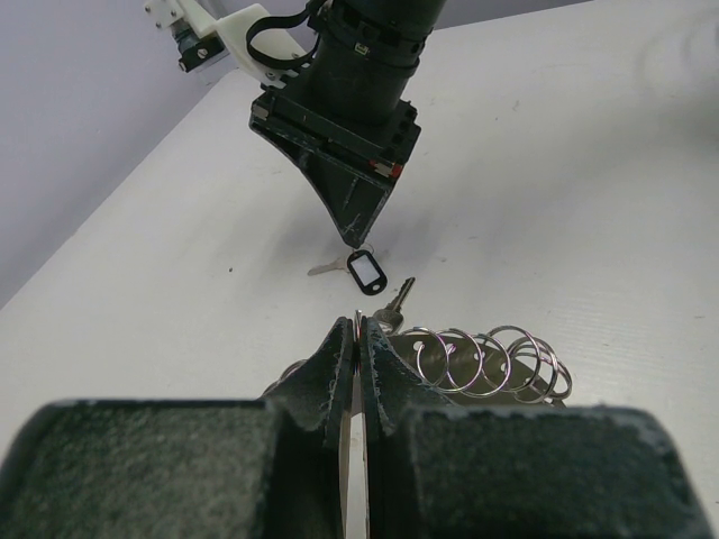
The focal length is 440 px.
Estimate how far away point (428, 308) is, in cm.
31.1
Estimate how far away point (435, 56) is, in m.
0.548
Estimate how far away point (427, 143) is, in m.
0.436
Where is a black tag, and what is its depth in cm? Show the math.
Location: (363, 266)
Opposite edges: (355, 280), (378, 265)
Size in the image = √((378 − 355)² + (280 − 265)²) = 27 px
Physical size ≈ 2.2 cm
Depth = focal length × physical size ÷ size in the image = 440 × 2.2 ÷ 27 = 35.9 cm
